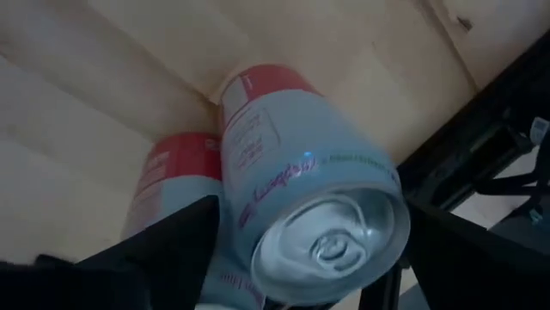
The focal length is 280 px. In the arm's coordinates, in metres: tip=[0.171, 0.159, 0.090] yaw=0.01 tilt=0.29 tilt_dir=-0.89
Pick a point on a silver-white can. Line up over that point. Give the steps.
Silver-white can: at (300, 207)
Where the gripper would land: (305, 204)
Error right in the image ≈ -0.008 m
Error up in the image ≈ 0.020 m
Image right, in the arm's axes = (cos(yaw), sin(yaw)) = (cos(0.01), sin(0.01)) = (1.000, 0.010)
Image up, in the arm's axes = (-sin(yaw), cos(yaw)) = (-0.010, 1.000)
Move = error right × image right + error up × image up = -0.008 × (1.000, 0.010) + 0.020 × (-0.010, 1.000) = (-0.008, 0.020) m
New position = tip + move = (0.171, 0.159) + (-0.008, 0.020) = (0.163, 0.179) m
Distance to move = √((-0.008)² + 0.020²) = 0.022 m
Lined up to begin with (within 0.02 m)? 0.022 ≥ 0.02, so no
